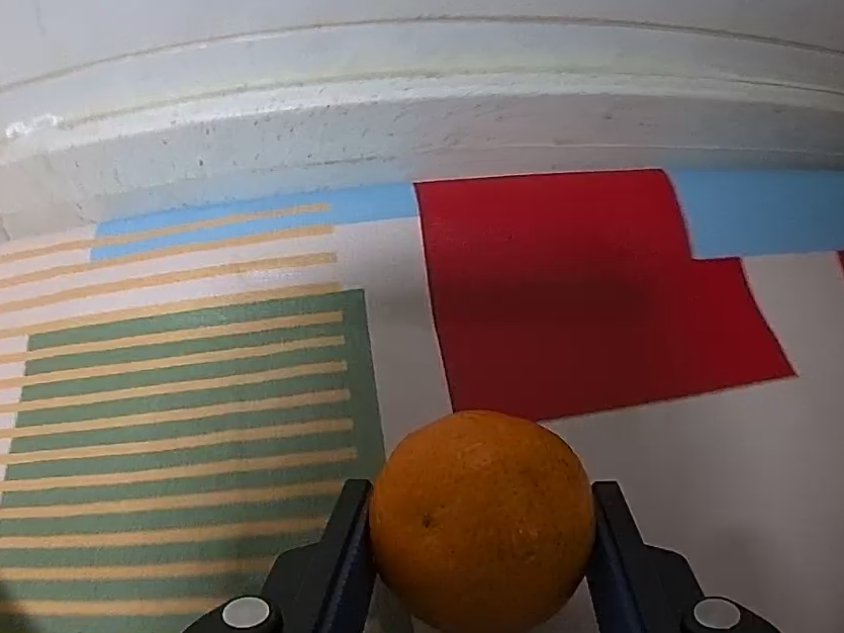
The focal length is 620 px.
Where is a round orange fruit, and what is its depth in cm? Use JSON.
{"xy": [483, 525], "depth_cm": 9.3}
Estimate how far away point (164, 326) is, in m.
0.159
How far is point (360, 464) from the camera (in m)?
0.144
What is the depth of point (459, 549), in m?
0.093
